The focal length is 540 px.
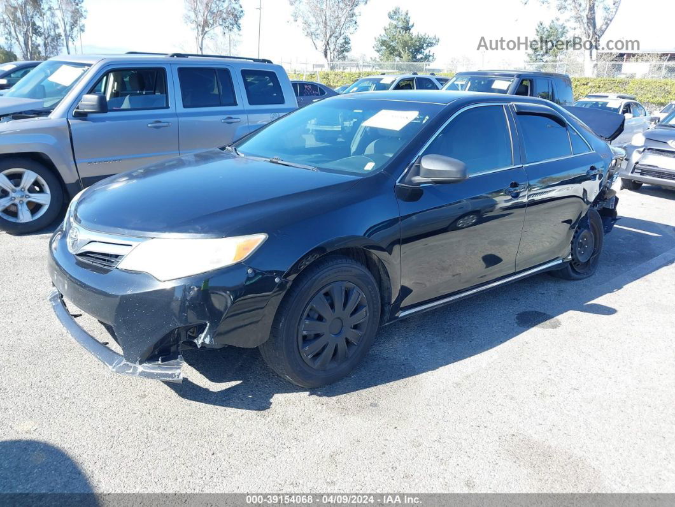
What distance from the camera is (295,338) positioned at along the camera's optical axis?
286 cm

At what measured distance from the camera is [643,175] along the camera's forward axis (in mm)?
9227

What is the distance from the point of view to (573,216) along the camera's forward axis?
184 inches

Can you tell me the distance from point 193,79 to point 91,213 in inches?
167

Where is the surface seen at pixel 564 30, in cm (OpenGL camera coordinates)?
(2042, 2005, -4834)

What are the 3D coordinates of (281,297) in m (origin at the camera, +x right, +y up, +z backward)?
(-0.28, -0.22, -2.74)

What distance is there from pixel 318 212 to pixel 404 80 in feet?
44.1

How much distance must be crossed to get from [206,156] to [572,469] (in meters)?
3.06

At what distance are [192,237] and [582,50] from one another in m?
37.5

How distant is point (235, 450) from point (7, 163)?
15.2 feet

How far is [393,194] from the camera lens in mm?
3238

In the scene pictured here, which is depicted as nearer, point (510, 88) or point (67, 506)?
point (67, 506)

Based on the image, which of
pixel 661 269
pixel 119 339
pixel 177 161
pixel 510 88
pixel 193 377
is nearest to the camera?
pixel 119 339

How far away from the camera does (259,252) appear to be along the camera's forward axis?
2.67 m

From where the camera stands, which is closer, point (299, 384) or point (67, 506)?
point (67, 506)

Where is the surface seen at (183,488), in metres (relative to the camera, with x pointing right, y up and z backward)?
(-0.67, -1.02, -2.34)

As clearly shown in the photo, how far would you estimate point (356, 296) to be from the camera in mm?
3078

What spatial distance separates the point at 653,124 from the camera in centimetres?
1082

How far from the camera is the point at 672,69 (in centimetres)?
2727

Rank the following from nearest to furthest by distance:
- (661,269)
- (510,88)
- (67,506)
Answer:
1. (67,506)
2. (661,269)
3. (510,88)

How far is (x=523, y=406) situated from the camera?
10.1 feet

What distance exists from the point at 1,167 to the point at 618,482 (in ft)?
19.8

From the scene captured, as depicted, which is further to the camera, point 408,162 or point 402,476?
point 408,162
